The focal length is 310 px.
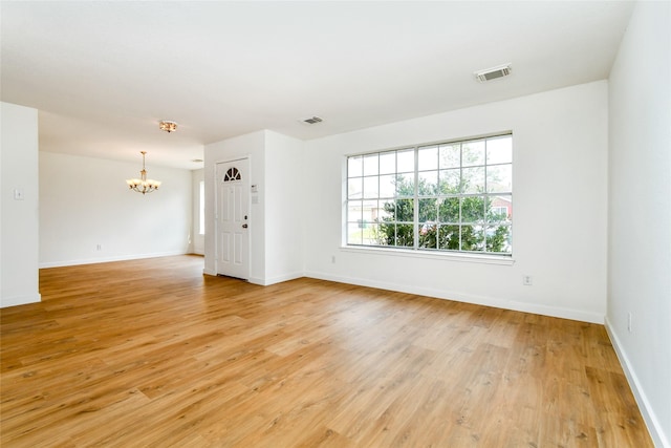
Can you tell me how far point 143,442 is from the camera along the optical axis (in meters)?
1.51

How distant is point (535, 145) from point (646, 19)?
5.91 ft

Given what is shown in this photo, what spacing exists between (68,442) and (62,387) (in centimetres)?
69

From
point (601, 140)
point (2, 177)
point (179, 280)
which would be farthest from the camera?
point (179, 280)

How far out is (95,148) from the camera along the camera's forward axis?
20.8 ft

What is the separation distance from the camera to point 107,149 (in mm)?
6422

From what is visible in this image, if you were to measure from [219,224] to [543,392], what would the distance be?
5372 mm

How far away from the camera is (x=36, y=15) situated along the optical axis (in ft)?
7.07

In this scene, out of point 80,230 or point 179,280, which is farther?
point 80,230

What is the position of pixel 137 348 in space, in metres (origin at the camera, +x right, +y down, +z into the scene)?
(-1.70, 1.07, 2.62)

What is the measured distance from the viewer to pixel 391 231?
488 centimetres

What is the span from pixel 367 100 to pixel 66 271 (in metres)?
6.96

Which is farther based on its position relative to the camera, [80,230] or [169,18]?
[80,230]

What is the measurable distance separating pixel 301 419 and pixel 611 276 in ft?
10.2

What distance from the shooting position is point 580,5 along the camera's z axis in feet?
6.77

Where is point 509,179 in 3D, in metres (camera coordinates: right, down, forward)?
(2.17, -0.55, 3.82)

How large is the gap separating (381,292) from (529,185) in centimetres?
239

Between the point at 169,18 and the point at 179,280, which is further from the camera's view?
the point at 179,280

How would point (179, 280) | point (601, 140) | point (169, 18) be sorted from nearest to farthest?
point (169, 18), point (601, 140), point (179, 280)

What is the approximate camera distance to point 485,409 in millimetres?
1794

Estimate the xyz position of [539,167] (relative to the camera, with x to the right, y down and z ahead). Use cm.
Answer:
(236, -66, 353)

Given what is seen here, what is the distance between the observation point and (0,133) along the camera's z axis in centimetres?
378

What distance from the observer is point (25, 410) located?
1760 mm
